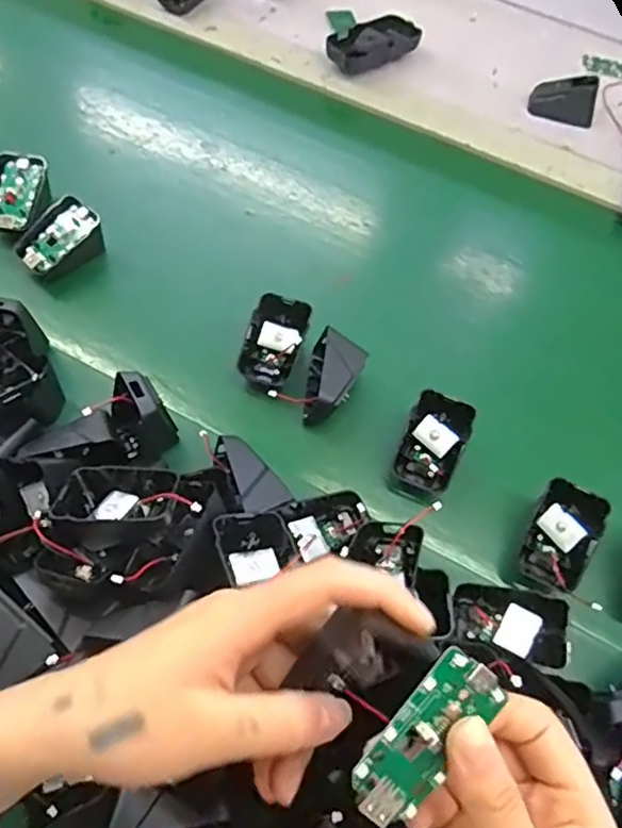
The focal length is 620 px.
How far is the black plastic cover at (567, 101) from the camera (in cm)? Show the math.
Edges: (527, 102), (595, 102)
Physical span ≈ 7.2 cm
Apparent span = 595 - 527 = 68 px
Distance from the camera = focal length · physical span / apparent span = 620 · 7.2 / 68 = 65.6 cm
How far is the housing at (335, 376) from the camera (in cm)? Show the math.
Edges: (353, 341), (304, 425)
Physical span ≈ 7.4 cm
Apparent span = √((353 - 304)² + (425 - 341)²) = 97 px
Distance from the camera = focal length · physical span / apparent span = 620 · 7.4 / 97 = 47.3 cm
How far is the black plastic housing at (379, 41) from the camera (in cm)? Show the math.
Edges: (331, 60), (418, 26)
Physical span ≈ 10.2 cm
Apparent span = √((418 - 331)² + (60 - 26)²) = 93 px
Distance from the camera = focal length · physical span / apparent span = 620 · 10.2 / 93 = 68.0 cm
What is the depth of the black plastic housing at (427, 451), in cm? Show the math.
Edges: (451, 398), (413, 496)
Physical span ≈ 7.5 cm
Apparent span = √((451 - 413)² + (496 - 398)²) = 105 px
Distance from the camera = focal length · physical span / apparent span = 620 · 7.5 / 105 = 44.3 cm
